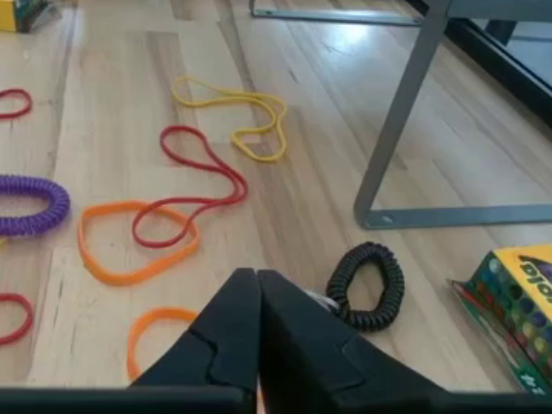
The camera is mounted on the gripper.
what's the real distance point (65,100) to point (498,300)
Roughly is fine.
roughly 12 inches

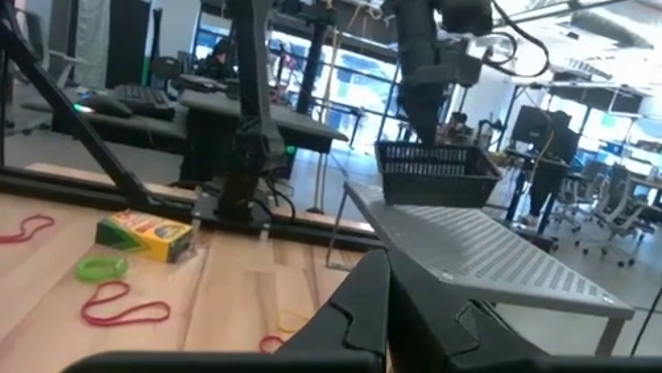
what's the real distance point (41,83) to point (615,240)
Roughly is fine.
roughly 216 inches

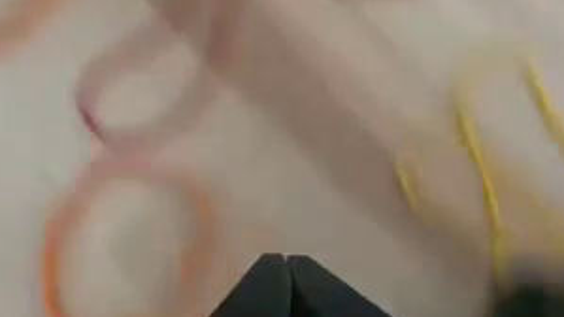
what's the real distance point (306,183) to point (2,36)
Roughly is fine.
roughly 5 inches

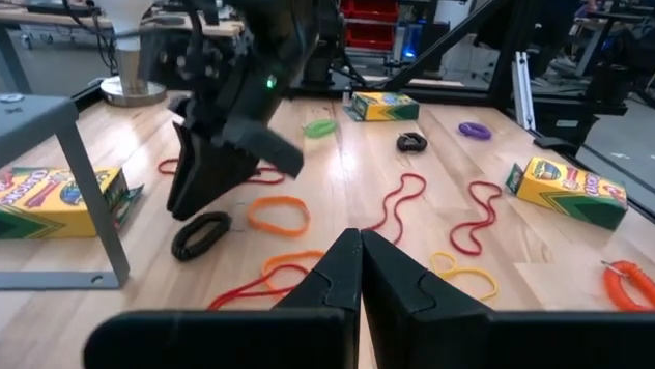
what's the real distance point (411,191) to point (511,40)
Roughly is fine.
roughly 17 inches

